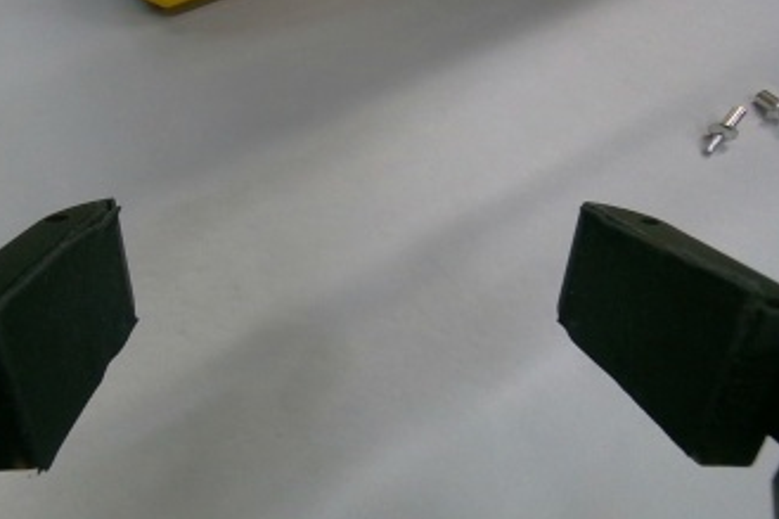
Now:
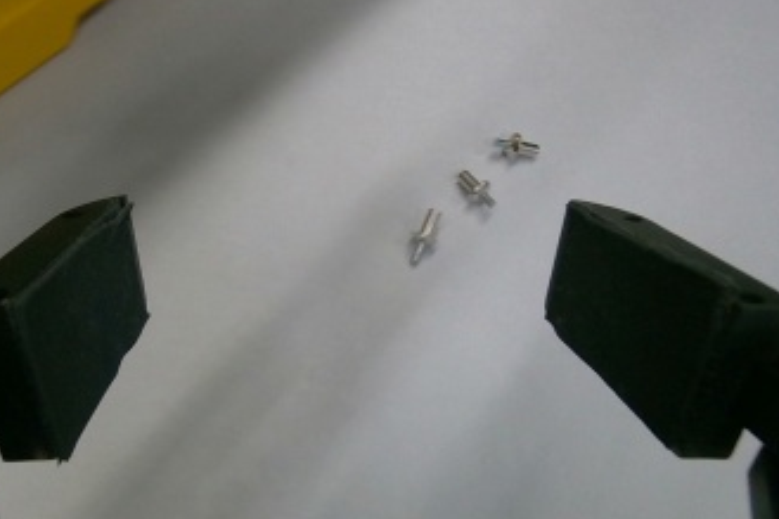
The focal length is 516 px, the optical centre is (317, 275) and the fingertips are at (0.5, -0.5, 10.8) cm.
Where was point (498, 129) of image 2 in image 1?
out of view
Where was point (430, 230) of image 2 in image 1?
[734, 122]
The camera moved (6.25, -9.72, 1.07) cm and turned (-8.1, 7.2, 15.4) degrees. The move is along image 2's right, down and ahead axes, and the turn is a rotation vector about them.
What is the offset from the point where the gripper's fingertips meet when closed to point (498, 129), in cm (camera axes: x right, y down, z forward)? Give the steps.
In image 1: out of view, so can't triangulate
Depth by eye ≈ 19.3 cm
Right of the camera = (x - centre x) * depth / focal length = (498 - 317) * 19.3 / 516 = 6.8 cm
Down from the camera = (y - centre y) * depth / focal length = (129 - 275) * 19.3 / 516 = -5.5 cm
Offset = (right, down, depth) - fingertips = (6.8, -5.5, 19.3) - (0.5, -0.5, 10.8) = (6.3, -5.0, 8.5) cm
Between the fingers? no
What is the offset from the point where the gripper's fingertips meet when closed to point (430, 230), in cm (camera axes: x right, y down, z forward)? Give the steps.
In image 1: (734, 122)
Lens distortion: small
Corrected for the turn = (734, 122) rotated by (8.1, -7.2, -15.4) degrees = (598, -41)
Parallax in y = -41 - 230 = -271 px
Pixels from centre = -41 - 275 = -316 px
Depth = (focal length * move down - pixels from centre * move ahead) / parallax = (516 * (-9.72) - (-316) * 1.07) / (-271) = (-5015.52 - (-338.12)) / (-271) = -4677.4 / (-271) = 17.3 cm
Right of the camera = (x - centre x) * depth / focal length = (430 - 317) * 17.3 / 516 = 3.8 cm
Down from the camera = (y - centre y) * depth / focal length = (230 - 275) * 17.3 / 516 = -1.5 cm
Offset = (right, down, depth) - fingertips = (3.8, -1.5, 17.3) - (0.5, -0.5, 10.8) = (3.3, -1.0, 6.5) cm
Between the fingers? no
